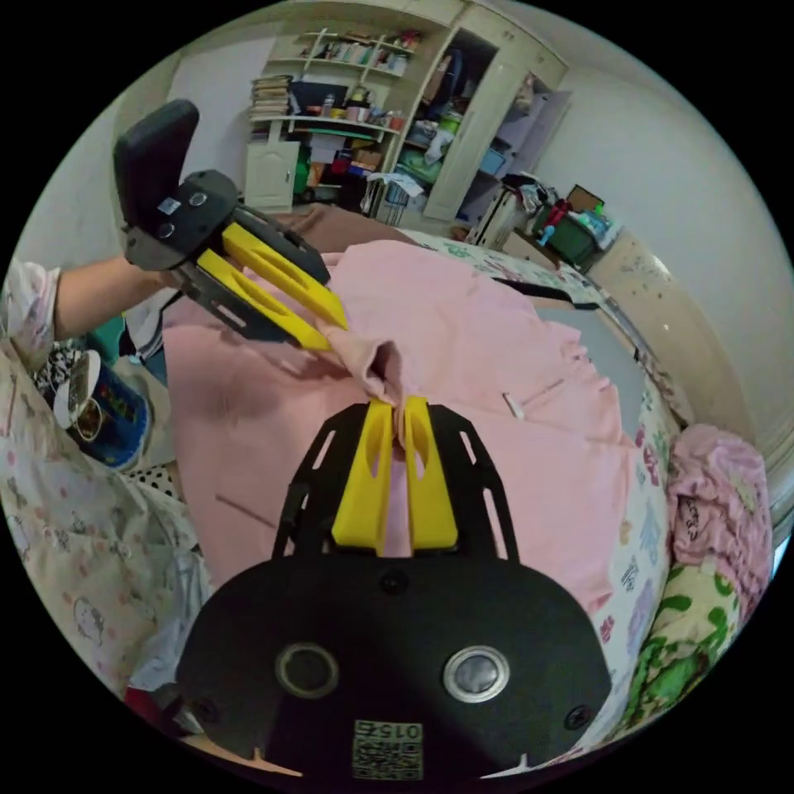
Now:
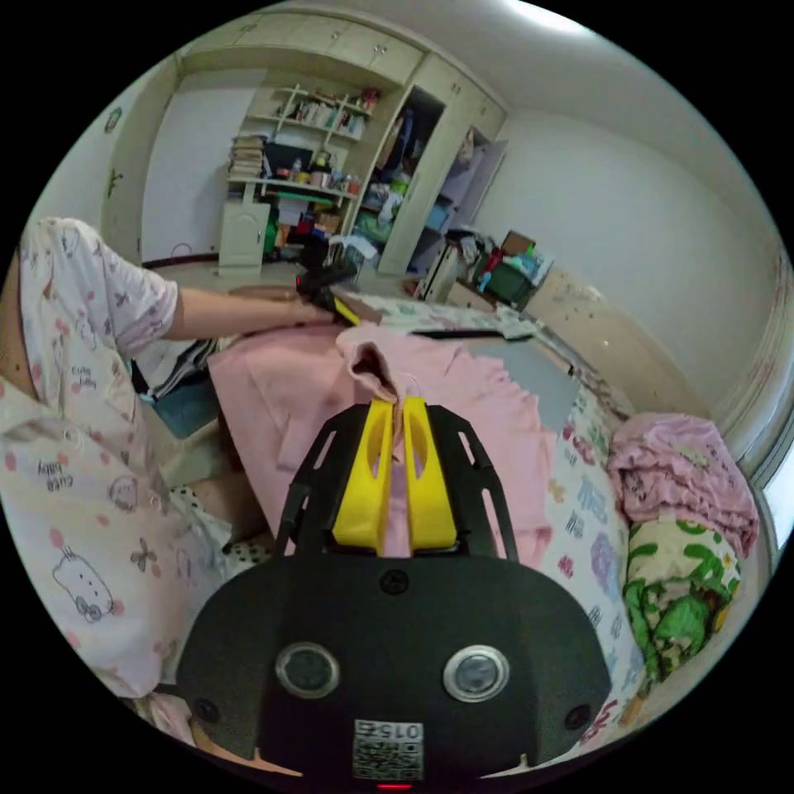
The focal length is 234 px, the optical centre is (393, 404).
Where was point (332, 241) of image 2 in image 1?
[371, 178]
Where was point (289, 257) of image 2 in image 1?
[323, 198]
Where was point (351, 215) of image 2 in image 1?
[393, 151]
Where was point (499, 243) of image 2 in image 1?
[563, 196]
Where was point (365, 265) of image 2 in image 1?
[409, 206]
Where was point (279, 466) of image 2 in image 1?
[222, 497]
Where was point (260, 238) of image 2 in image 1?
[289, 178]
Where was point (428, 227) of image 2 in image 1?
[482, 171]
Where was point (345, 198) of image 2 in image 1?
[386, 133]
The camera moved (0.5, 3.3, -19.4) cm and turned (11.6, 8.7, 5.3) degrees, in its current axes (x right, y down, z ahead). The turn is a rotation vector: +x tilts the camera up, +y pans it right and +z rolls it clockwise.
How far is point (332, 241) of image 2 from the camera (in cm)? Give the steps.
In image 1: (371, 178)
Lens distortion: too large to triangulate
Estimated depth ≈ 181.0 cm
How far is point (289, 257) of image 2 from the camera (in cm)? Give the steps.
In image 1: (323, 198)
Lens distortion: too large to triangulate
Estimated depth ≈ 240.6 cm
